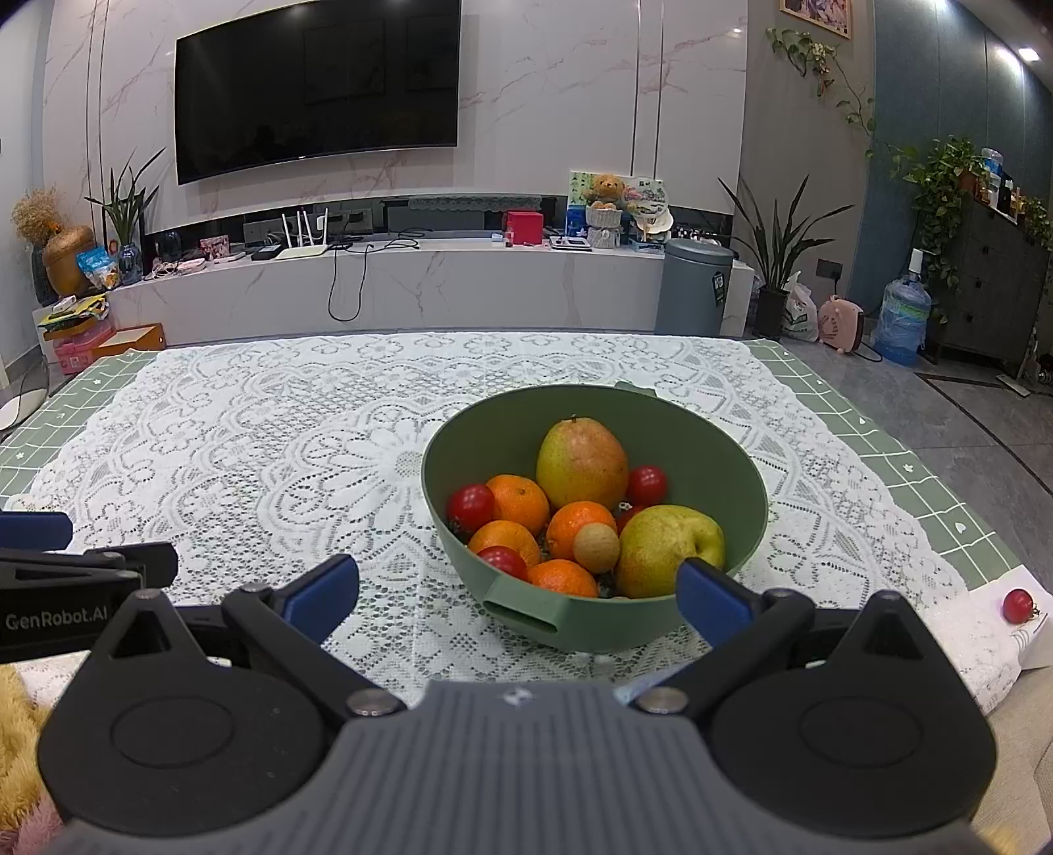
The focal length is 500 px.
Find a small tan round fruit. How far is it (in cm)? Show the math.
Location: (596, 548)
Opposite edges: (596, 522), (596, 575)
Span in the image = 575 - 522 = 53 px
Physical span ≈ 3.0 cm
Distance from the camera = focal length * physical span / span in the image = 500 * 3.0 / 53 = 28.3 cm
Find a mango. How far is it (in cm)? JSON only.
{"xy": [581, 464], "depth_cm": 31.8}
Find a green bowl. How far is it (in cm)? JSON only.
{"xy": [718, 461], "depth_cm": 30.8}
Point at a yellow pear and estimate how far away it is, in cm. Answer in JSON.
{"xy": [665, 550], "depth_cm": 24.8}
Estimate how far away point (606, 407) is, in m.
0.357
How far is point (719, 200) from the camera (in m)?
1.847
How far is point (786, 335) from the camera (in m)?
1.969
